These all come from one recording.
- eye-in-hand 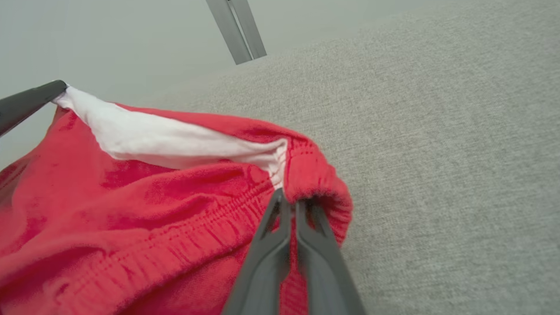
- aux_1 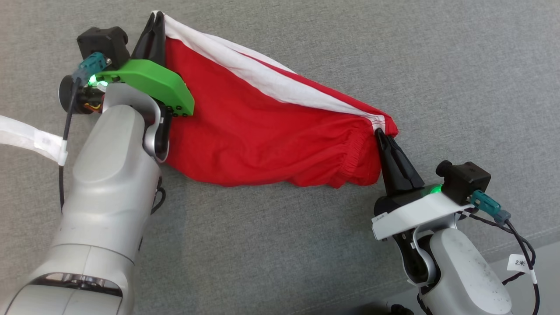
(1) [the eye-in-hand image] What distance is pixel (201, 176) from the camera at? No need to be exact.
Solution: It's roughly 0.14 m from the lens.
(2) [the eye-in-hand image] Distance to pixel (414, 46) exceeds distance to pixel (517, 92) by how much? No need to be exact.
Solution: Looks like 0.07 m.
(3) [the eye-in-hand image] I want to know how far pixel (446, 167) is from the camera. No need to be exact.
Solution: About 0.14 m.
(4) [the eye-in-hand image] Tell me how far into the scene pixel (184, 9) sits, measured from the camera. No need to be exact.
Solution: 0.59 m from the camera.
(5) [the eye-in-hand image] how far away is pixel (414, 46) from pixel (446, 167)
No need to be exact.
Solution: Roughly 0.14 m in a straight line.
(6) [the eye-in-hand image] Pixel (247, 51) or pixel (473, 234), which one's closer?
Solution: Pixel (473, 234) is closest.
